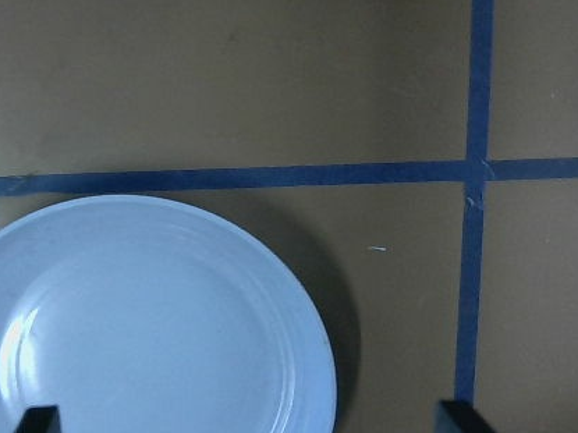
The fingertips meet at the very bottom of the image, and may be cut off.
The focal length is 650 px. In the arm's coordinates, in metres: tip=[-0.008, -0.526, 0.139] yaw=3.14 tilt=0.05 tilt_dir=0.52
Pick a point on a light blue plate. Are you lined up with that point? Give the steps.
Light blue plate: at (130, 312)
Where the gripper would land: (234, 268)
Offset right in the picture ≈ -0.052 m
Offset up in the picture ≈ -0.024 m
Picture right, in the arm's axes = (cos(yaw), sin(yaw)) = (cos(3.14), sin(3.14)) = (-1.000, 0.002)
Picture up, in the arm's axes = (-sin(yaw), cos(yaw)) = (-0.002, -1.000)
Move = offset right * picture right + offset up * picture up = -0.052 * (-1.000, 0.002) + (-0.024) * (-0.002, -1.000) = (0.052, 0.024) m
New position = tip + move = (-0.008, -0.526) + (0.052, 0.024) = (0.044, -0.502) m
Distance to move = sqrt(0.052^2 + 0.024^2) = 0.057 m
Lined up (within 0.02 m)? 0.057 >= 0.02, so no
